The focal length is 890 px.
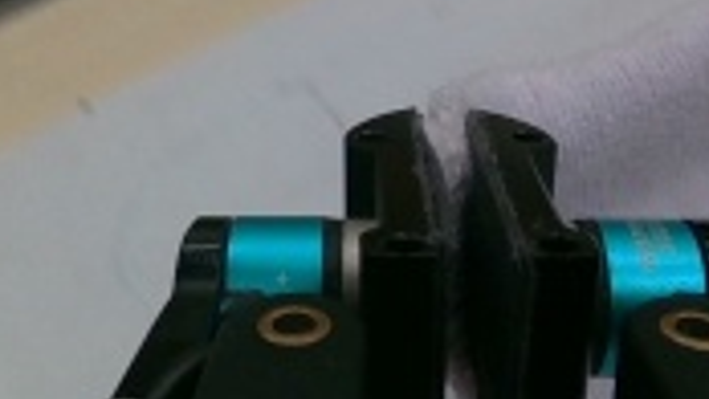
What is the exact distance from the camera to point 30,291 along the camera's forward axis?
228mm

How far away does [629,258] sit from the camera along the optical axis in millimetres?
83

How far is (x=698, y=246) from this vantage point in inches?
3.27

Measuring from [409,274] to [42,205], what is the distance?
186 millimetres

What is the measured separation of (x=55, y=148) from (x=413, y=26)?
0.363ft

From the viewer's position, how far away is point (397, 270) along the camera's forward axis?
80 mm

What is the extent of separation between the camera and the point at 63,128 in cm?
25.7

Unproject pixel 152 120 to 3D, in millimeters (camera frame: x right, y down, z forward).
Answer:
(-58, -23, 255)

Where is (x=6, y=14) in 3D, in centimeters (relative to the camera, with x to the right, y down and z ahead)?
(-48.7, -26.0, 122.1)

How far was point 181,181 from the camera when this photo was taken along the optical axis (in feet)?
0.794

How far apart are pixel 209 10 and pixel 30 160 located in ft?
0.261

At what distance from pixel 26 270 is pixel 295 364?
183mm

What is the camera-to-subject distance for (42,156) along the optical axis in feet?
0.826

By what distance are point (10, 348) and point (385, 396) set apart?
0.164m

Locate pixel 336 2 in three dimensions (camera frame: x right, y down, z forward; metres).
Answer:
(-0.006, -0.062, 0.273)

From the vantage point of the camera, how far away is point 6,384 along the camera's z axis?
0.214 m

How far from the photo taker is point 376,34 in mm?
264
